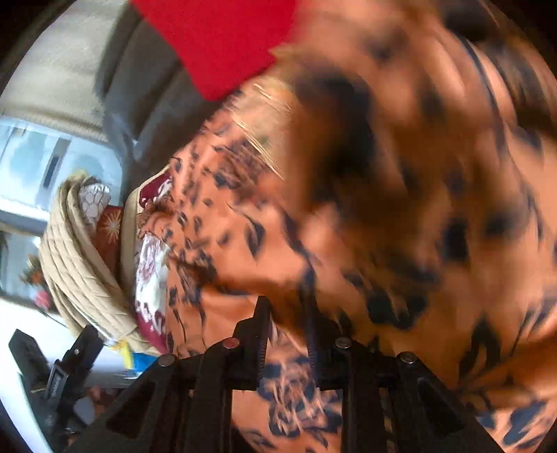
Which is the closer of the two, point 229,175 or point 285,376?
Should be point 285,376.
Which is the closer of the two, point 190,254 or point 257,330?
Should be point 257,330.
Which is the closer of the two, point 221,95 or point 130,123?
Should be point 221,95.
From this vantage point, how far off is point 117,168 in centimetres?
70.2 centimeters or so.
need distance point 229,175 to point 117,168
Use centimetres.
Close to 94.0 centimeters.
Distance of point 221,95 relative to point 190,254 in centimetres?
It's about 31.4 centimeters.
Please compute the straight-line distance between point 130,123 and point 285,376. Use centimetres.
roughly 77.3 centimeters
